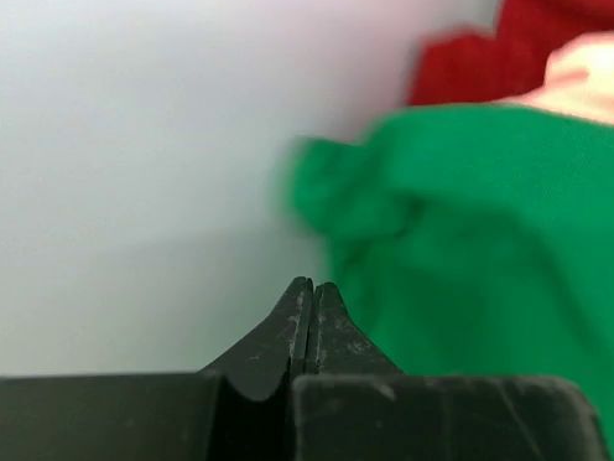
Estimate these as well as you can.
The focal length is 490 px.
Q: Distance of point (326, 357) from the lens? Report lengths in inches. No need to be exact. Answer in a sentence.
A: Seen from the camera, point (326, 357) lies at a depth of 3 in.
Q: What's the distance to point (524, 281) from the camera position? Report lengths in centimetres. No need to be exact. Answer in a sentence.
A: From where the picture was taken, point (524, 281) is about 13 cm away.
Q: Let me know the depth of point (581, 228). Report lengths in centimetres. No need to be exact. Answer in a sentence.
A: The z-distance from the camera to point (581, 228) is 12 cm.
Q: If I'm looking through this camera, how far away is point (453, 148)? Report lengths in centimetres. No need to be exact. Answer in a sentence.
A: In camera coordinates, point (453, 148) has a depth of 14 cm.
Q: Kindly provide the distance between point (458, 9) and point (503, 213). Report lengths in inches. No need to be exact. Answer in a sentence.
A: The direct distance between point (458, 9) and point (503, 213) works out to 5 in.
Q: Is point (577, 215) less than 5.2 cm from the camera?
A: no
